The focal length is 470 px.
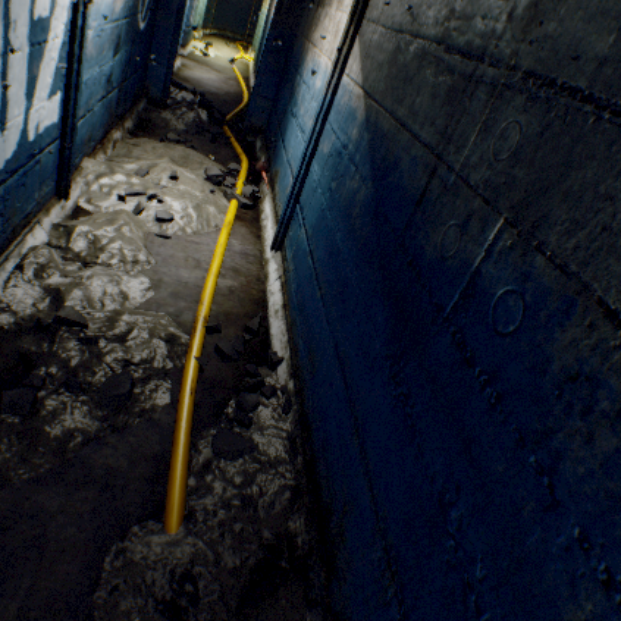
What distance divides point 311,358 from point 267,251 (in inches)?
66.7

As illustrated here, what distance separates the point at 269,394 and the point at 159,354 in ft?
2.09

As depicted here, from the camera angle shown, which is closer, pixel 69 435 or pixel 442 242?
pixel 442 242

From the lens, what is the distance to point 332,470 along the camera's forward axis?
6.45ft

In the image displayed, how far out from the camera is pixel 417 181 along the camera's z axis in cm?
173

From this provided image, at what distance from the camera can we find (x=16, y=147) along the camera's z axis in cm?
240

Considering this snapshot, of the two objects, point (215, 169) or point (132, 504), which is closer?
point (132, 504)

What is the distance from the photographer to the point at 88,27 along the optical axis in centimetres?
285

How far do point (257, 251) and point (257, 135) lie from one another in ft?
11.0

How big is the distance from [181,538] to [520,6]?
2121 mm

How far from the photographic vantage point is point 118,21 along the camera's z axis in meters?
3.79

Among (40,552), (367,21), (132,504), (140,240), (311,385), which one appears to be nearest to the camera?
(40,552)

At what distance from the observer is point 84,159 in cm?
386

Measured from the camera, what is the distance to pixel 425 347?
4.83ft

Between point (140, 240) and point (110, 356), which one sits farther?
point (140, 240)

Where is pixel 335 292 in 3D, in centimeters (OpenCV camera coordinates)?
(12, -10, 235)

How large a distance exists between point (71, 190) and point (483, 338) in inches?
135

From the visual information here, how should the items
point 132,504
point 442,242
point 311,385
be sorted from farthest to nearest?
point 311,385, point 132,504, point 442,242

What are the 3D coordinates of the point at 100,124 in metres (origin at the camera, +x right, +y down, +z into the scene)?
(-1.91, -1.70, 4.12)

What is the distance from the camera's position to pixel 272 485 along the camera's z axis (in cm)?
213

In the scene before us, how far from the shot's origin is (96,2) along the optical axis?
3068 mm

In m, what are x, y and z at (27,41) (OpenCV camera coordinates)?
(-1.38, -1.31, 2.18)

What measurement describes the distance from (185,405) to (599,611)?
1889mm
